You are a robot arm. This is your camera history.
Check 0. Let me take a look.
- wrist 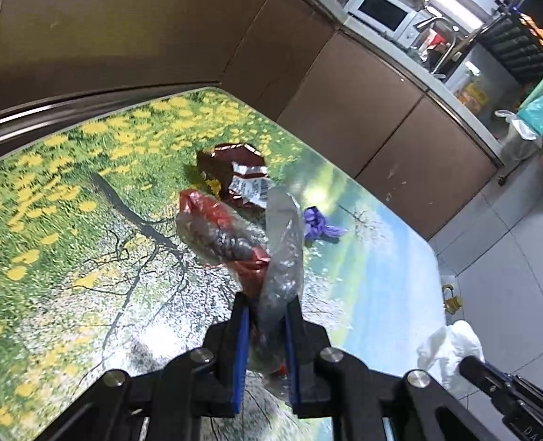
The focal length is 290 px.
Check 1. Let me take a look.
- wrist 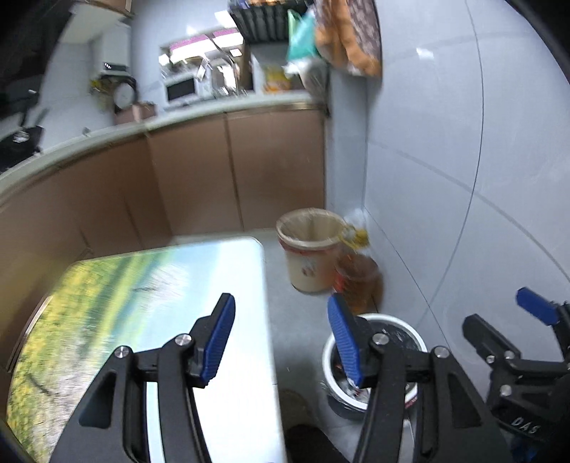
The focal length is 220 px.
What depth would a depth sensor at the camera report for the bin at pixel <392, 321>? 0.468 meters
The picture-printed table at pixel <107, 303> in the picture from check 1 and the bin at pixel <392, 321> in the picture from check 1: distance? 0.636 meters
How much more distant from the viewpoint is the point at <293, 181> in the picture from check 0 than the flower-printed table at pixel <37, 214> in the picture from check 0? 0.245 meters
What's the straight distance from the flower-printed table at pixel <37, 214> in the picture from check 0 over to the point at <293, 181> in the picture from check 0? 0.339 meters
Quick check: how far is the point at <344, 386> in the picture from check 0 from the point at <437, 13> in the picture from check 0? 1.958 meters
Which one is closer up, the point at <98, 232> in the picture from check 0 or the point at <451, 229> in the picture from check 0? The point at <98, 232> in the picture from check 0
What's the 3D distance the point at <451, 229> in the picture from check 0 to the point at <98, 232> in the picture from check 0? 1.250 meters
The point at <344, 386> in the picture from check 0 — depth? 0.061 meters
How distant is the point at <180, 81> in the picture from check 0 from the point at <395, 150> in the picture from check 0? 0.910 meters
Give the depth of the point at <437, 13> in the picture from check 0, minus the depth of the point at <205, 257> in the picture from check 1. 0.756 meters
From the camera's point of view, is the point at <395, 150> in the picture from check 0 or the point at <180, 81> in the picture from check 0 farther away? The point at <395, 150> in the picture from check 0
